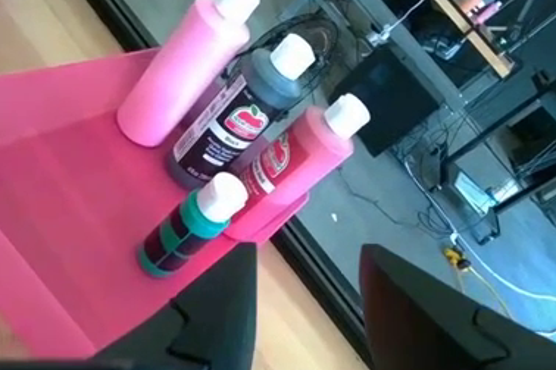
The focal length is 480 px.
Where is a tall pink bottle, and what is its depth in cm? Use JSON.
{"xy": [209, 37], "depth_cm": 35.4}
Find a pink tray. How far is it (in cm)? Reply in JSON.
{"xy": [40, 194], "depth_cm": 33.6}
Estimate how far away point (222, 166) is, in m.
0.410
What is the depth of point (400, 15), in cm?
276.9
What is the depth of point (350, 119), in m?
0.356
